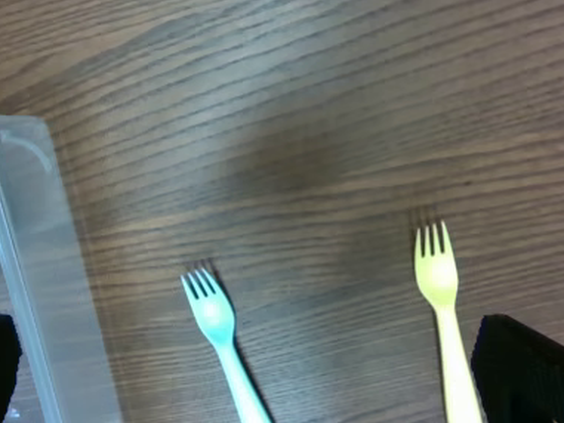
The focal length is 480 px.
Assess: does a 9 cm forward motion of the gripper leave the fingertips short of the pale green fork at pixel [435, 264]? Reply YES or NO. YES
Quick check: is the hand left or right of the pale green fork at pixel [435, 264] in the frame? left
